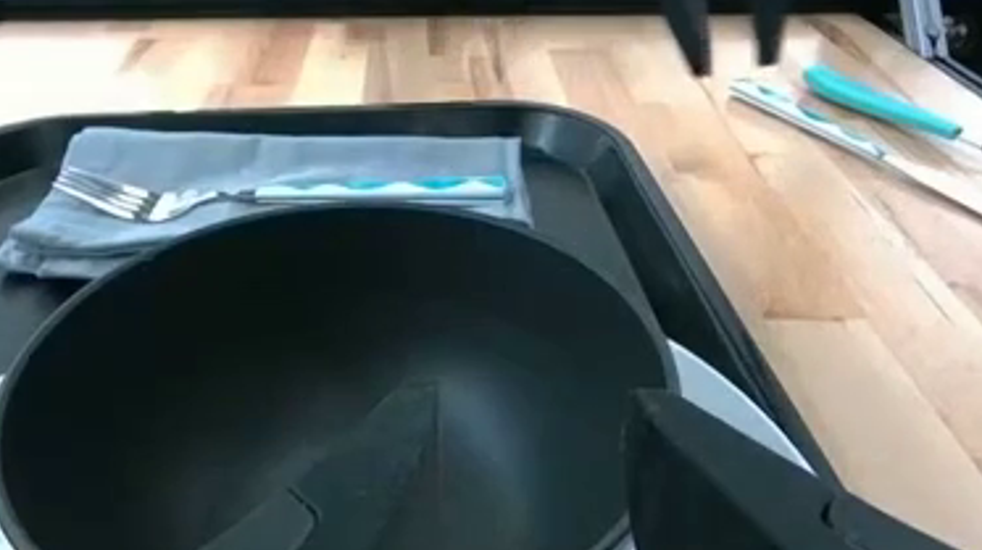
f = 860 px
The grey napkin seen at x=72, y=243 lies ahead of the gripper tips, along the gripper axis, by 24.6 centimeters.
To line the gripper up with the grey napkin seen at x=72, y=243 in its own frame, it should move 17.5 centimeters to the left and 5.8 centimeters down.
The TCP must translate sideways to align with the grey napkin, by 17.5 centimeters to the left.
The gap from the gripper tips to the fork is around 32.2 centimeters.
